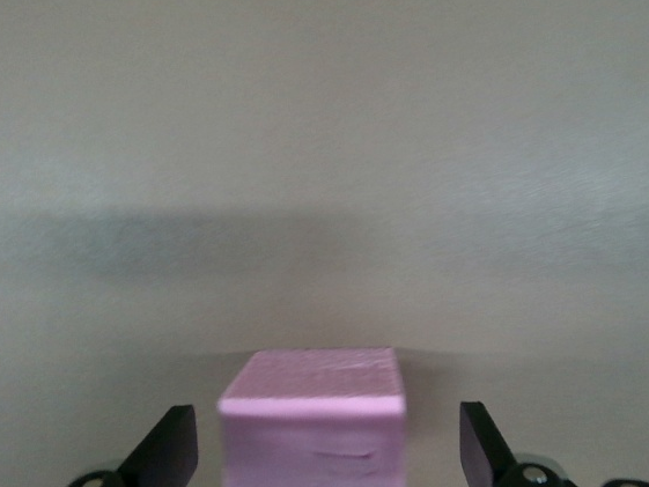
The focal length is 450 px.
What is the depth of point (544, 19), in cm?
19.2
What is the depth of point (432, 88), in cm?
19.4
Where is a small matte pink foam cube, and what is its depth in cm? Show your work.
Position in the image: (312, 417)
Edges: (223, 438), (404, 435)
Span in the image = sqrt((404 - 223)^2 + (438 - 435)^2) = 181 px
Actual span: about 5.8 cm
Depth = focal length * actual span / span in the image = 450 * 5.8 / 181 = 14.4 cm
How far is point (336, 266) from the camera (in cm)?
19.8
